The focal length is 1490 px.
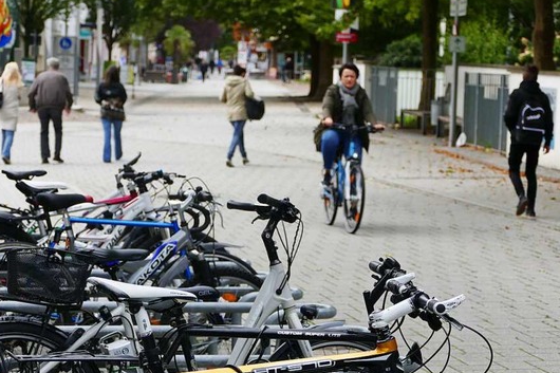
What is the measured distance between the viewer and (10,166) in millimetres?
22440

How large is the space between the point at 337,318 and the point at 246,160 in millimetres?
14305

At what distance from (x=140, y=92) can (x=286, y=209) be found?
193 feet

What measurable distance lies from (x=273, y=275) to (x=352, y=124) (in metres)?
9.62

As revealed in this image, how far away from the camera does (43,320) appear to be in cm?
518

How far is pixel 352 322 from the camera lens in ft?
30.0

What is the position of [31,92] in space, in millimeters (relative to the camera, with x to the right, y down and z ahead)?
(-4016, -1518, 23919)

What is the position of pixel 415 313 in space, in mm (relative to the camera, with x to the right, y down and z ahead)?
(396, 370, 4345)

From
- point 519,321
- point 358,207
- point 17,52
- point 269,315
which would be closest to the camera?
point 269,315

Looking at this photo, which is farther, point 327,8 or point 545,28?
point 327,8

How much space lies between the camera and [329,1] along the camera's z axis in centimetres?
4212

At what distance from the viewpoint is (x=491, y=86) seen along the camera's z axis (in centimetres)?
2812

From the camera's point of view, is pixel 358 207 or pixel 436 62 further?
pixel 436 62

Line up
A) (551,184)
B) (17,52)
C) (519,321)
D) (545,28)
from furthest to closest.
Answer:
(17,52), (545,28), (551,184), (519,321)

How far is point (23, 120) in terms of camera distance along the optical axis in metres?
36.5

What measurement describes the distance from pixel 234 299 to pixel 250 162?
1702 centimetres

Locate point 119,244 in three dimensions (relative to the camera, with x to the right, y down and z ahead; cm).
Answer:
(-87, 32, 805)

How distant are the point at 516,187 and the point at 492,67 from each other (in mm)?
12886

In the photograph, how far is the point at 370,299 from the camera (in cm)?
455

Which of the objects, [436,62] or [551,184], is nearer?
[551,184]

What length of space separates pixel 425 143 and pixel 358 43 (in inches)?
819

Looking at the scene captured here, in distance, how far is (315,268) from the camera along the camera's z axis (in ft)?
38.8

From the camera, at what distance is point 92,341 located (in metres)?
5.06
